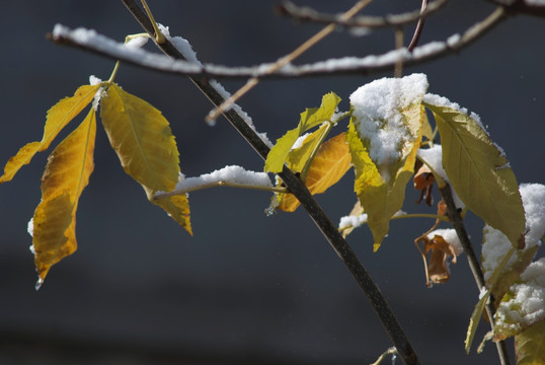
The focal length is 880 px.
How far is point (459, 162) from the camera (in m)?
0.411
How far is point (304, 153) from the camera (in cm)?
43.4
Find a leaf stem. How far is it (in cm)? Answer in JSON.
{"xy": [217, 186], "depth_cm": 43.0}
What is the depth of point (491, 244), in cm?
46.0
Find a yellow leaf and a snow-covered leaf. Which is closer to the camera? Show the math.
Yellow leaf: pixel (63, 196), depth: about 43.4 cm
Snow-covered leaf: pixel (386, 145), depth: about 38.2 cm
Compare the depths: 38.2 < 43.4
Answer: snow-covered leaf
